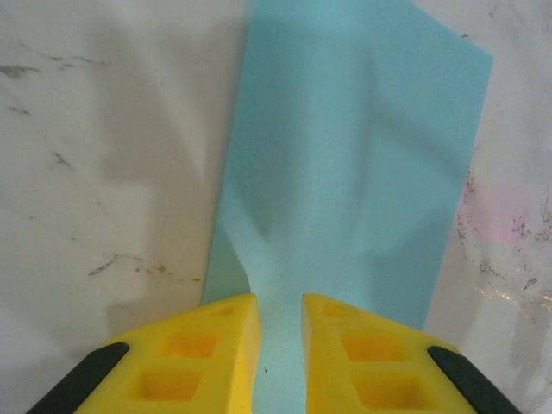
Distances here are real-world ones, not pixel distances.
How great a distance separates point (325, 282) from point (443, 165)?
0.062 m

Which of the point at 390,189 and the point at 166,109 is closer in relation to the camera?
the point at 166,109

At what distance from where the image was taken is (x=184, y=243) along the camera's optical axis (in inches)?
3.07

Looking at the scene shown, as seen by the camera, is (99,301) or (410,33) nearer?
(99,301)

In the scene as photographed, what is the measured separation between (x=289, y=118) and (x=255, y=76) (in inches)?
0.53

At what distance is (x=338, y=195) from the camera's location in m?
0.099

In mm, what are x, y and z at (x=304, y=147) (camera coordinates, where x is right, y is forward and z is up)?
(8, 89, 15)

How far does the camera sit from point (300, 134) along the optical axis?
0.287 ft

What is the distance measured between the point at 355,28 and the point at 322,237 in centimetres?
5.8

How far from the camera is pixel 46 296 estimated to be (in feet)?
0.215

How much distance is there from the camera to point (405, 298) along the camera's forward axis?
0.128 metres

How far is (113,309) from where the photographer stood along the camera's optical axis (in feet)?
0.239

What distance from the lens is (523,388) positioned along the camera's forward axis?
22.0cm

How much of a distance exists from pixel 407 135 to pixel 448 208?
4.0cm

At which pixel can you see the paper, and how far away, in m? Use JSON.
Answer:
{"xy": [345, 172], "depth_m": 0.098}

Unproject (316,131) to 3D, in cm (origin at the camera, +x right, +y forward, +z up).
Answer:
(1.1, 9.0, 2.0)

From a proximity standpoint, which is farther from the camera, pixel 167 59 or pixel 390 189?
pixel 390 189

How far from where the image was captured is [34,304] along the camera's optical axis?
0.212ft
